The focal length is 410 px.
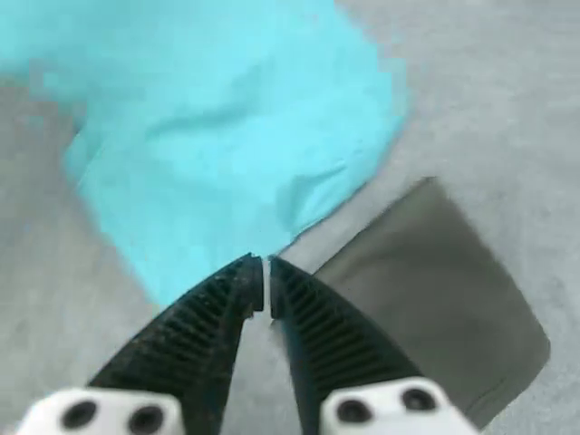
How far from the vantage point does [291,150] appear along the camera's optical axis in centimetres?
26.4

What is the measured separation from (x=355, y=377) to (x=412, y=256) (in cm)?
21.1

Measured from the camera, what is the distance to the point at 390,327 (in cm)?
28.6

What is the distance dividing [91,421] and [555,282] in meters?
0.355

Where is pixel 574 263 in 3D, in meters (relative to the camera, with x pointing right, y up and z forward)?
(0.228, -0.040, 0.326)

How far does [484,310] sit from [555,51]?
0.619ft

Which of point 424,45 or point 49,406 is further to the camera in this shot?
point 424,45

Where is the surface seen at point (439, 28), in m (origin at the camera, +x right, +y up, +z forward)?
(0.099, 0.119, 0.267)

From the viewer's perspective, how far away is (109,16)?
0.753 ft

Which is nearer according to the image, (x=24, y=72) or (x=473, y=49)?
(x=24, y=72)

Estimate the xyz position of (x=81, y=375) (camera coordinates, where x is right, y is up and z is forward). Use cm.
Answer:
(-13.2, -10.6, 26.8)

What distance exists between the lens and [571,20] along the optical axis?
0.284 metres

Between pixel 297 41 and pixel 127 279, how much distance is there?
0.599ft

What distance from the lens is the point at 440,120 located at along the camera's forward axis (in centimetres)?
28.0

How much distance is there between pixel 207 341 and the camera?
0.094 m

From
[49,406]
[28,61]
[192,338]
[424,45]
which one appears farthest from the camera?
[424,45]

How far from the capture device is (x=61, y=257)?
0.252 meters

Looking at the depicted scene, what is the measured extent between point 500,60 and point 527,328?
0.197 m

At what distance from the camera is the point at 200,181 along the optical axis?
0.257 m

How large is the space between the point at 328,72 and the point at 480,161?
0.417ft

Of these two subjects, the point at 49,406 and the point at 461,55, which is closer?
the point at 49,406

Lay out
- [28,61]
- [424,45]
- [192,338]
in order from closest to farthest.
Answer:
[192,338] < [28,61] < [424,45]

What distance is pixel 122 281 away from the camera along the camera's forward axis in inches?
10.32
